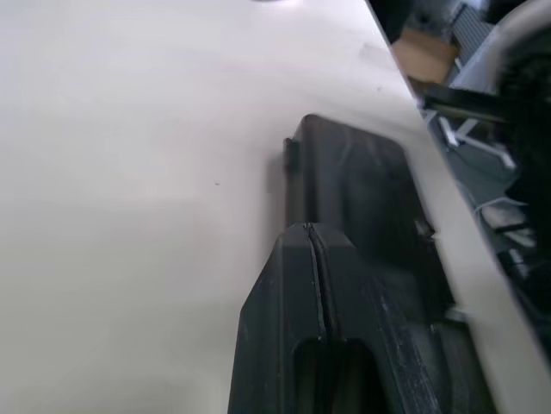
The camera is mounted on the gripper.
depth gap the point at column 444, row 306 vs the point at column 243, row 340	0.09 m
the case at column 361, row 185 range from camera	0.18 m
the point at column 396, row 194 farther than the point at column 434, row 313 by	0.04 m
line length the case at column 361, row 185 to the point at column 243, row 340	0.13 m
